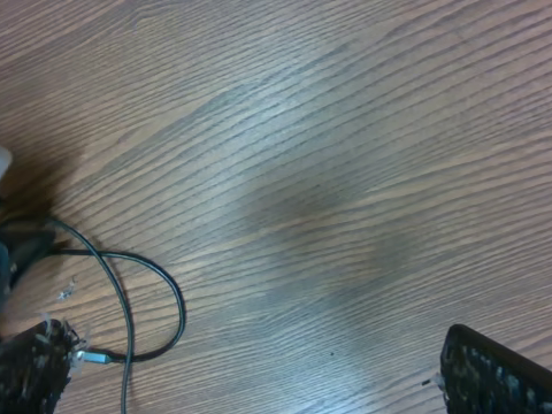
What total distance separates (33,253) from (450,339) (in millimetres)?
318

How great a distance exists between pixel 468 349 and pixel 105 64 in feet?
1.092

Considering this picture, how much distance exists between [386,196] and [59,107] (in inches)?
11.50

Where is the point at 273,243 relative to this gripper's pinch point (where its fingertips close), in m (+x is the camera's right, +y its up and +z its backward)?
(0.001, 0.003, -0.227)

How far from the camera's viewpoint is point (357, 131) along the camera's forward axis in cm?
31.0

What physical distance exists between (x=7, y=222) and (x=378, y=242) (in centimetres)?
33.2

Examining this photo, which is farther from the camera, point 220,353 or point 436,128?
point 220,353

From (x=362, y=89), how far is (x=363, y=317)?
0.193 m

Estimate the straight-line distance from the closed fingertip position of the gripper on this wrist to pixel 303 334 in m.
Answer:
0.248

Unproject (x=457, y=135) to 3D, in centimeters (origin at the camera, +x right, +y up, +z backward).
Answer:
(14.7, 5.9, -30.7)

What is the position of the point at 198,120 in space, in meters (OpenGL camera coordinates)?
(-0.066, 0.074, -0.314)

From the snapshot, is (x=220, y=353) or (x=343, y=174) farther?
(x=220, y=353)

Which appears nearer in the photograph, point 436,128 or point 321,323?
point 436,128

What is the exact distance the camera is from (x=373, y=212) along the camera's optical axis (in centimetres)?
31.6

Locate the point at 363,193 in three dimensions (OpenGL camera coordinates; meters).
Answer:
(0.073, 0.011, -0.315)

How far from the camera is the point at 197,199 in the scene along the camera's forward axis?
0.320m

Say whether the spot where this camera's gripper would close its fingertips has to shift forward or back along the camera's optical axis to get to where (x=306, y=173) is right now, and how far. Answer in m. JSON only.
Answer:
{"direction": "forward", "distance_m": 0.220}

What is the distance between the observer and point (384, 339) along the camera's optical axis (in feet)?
1.075

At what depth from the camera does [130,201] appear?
323 mm

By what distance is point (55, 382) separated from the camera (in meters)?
0.082

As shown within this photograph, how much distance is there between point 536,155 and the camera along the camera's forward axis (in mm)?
307

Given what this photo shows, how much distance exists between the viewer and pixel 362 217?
31.7cm

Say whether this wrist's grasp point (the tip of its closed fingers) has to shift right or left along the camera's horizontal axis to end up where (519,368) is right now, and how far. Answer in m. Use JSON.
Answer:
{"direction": "right", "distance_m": 0.049}

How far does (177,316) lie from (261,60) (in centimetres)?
23.4

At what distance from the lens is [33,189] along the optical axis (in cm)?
32.5
